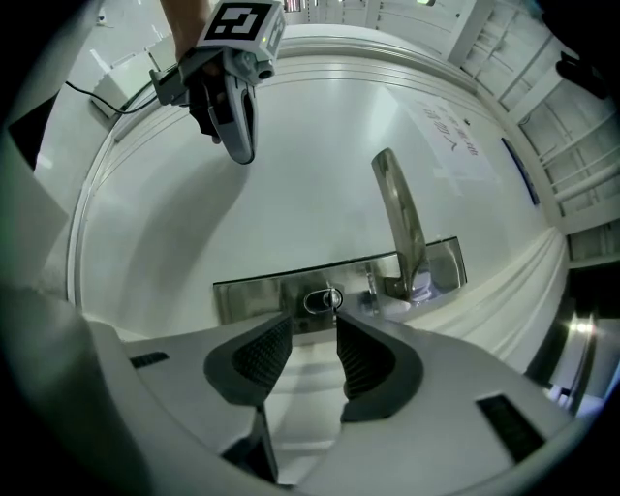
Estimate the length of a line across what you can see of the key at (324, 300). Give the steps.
Actual size ≈ 4.1 cm
Endpoints: (304, 307), (342, 295)
Size in the image = sqrt((342 - 304)^2 + (307 - 295)^2) = 40 px
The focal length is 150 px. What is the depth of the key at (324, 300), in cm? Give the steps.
Distance from the camera = focal length * actual size / size in the image = 150 * 4.1 / 40 = 15.4 cm
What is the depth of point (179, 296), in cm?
15.0
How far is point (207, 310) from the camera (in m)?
0.15
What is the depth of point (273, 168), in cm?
18.7
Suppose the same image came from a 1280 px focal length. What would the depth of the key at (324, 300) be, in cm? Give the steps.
Distance from the camera = focal length * actual size / size in the image = 1280 * 4.1 / 40 = 131.2 cm
